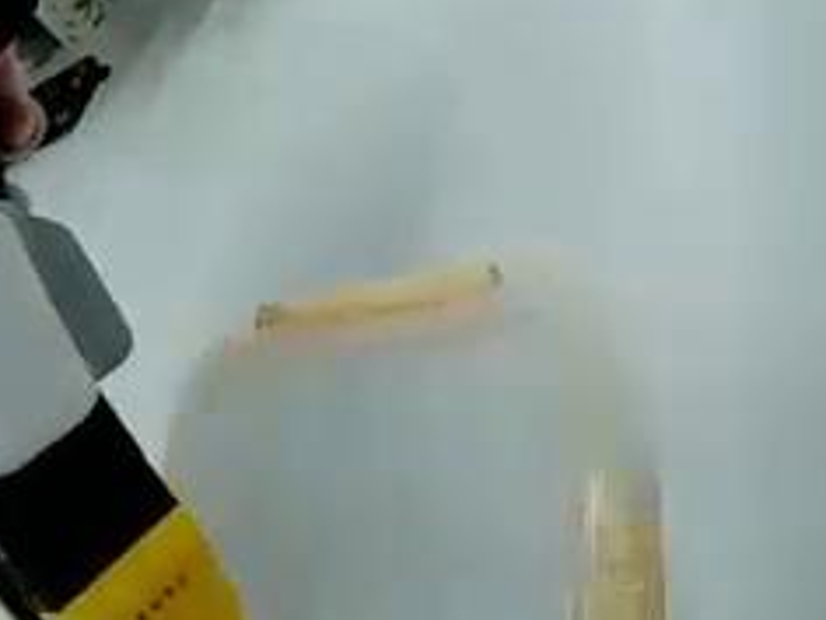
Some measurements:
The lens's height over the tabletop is 193 millimeters.
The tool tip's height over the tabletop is 69 millimeters.
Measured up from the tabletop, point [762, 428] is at 0 millimeters.
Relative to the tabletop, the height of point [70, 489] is 128 millimeters.
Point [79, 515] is 125 millimeters above the tabletop.
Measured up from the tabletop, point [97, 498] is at 124 millimeters.
